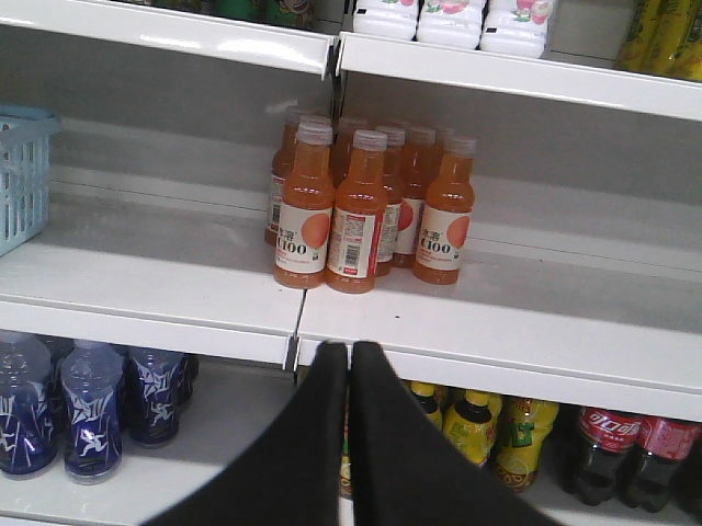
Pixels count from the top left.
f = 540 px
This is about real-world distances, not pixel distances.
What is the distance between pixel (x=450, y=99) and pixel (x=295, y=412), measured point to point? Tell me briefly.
The distance from pixel (x=450, y=99) to pixel (x=295, y=412) is 78.4cm.
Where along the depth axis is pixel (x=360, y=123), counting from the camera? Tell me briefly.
The image puts pixel (x=360, y=123) at a depth of 70.5cm.
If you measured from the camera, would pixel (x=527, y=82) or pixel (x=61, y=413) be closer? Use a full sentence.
Between pixel (x=527, y=82) and pixel (x=61, y=413), the one more in the foreground is pixel (x=527, y=82).
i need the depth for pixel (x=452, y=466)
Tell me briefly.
The depth at pixel (x=452, y=466) is 7.2cm.
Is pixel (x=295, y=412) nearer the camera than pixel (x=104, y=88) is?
Yes.
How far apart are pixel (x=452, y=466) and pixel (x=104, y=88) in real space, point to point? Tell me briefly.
distance from pixel (x=452, y=466) to pixel (x=104, y=88) is roughly 87.7cm
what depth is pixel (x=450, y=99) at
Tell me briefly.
The camera is separated from pixel (x=450, y=99) by 81.3cm.
